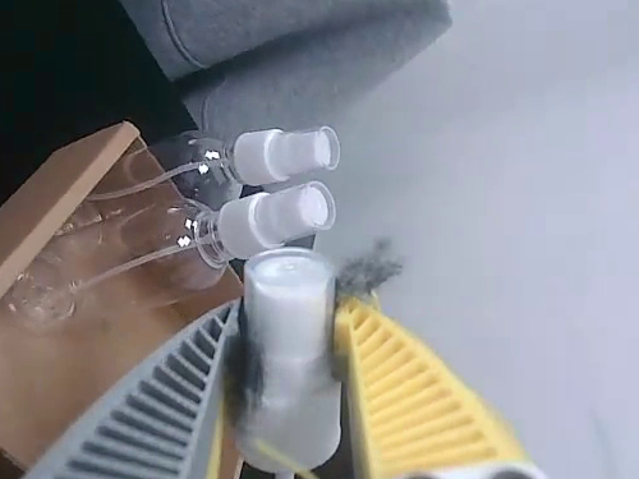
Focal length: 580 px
Which is farther out, the spot at pixel (424, 28) or the spot at pixel (444, 339)? Reply in plain English. -> That would be the spot at pixel (444, 339).
Can you see whether the spot at pixel (15, 296) or the spot at pixel (56, 98) is farther from the camera? Reply in plain English. -> The spot at pixel (56, 98) is the farther one.
Camera distance of the spot at pixel (79, 321) in cm? Reply in plain English. -> Maybe 29.0 cm.
Under 4 cm from the camera, the spot at pixel (424, 445)? -> no
Compute the depth of the spot at pixel (624, 165) in camera coordinates. Answer in cm. Reply in plain English. -> 101.5 cm or so.
Please compute the straight-line distance between the spot at pixel (424, 445) and the spot at pixel (624, 165). Answer in cm. Reply in plain English. -> About 107.6 cm apart.
